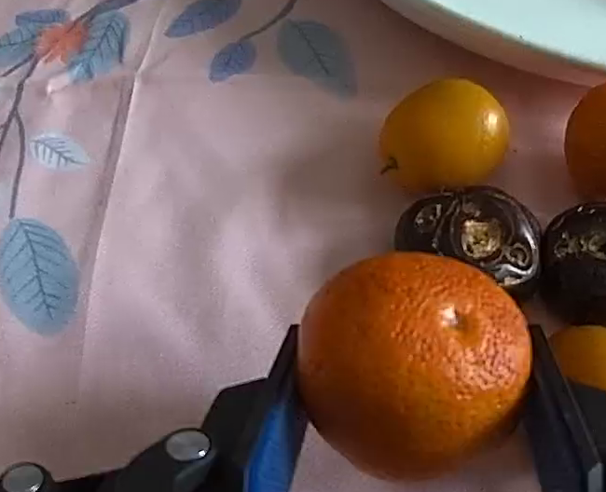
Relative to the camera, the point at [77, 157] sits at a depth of 189mm.
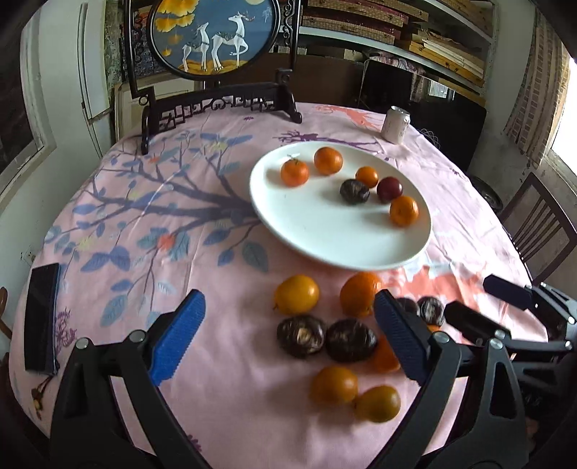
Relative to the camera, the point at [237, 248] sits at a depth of 244mm.
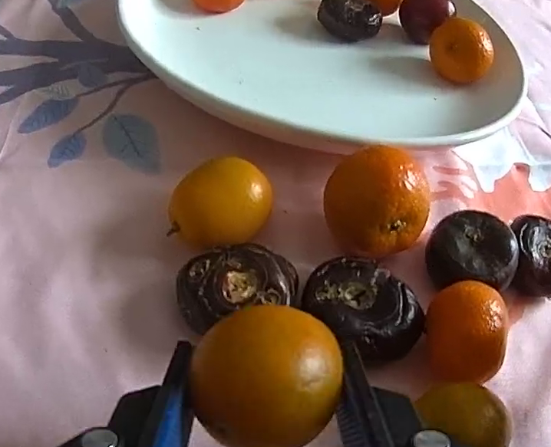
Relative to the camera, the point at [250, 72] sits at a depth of 255mm.
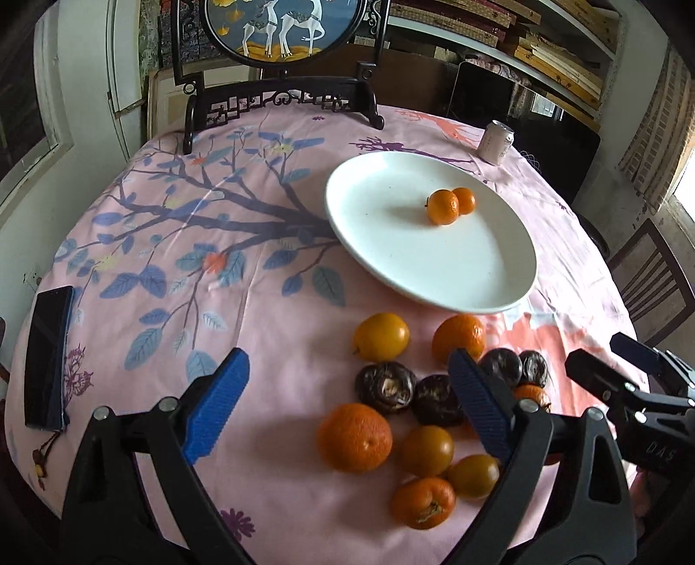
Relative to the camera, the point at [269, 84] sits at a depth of 393mm.
